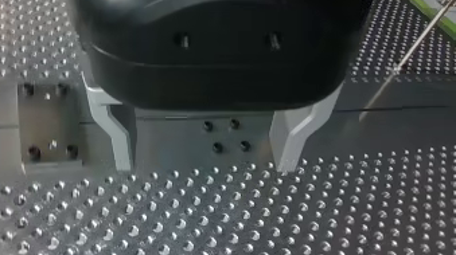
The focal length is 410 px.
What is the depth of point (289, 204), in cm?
37.2
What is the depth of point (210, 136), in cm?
41.1
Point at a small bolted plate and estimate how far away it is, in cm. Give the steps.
Location: (47, 128)
Opposite edges: (19, 124), (78, 121)
Apparent span = √((78 − 19)² + (124 − 121)²) = 59 px
Actual span ≈ 5.1 cm
Depth = focal length × actual span ÷ apparent span = 410 × 5.1 ÷ 59 = 35.4 cm
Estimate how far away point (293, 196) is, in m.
0.380
